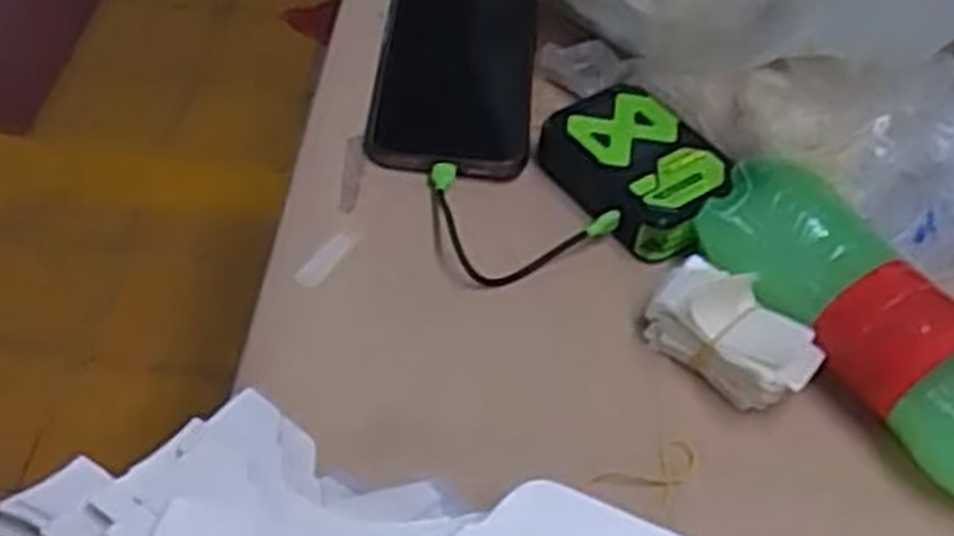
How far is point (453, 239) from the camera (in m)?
0.508
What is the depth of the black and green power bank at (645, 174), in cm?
52.5
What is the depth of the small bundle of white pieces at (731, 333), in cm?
45.7
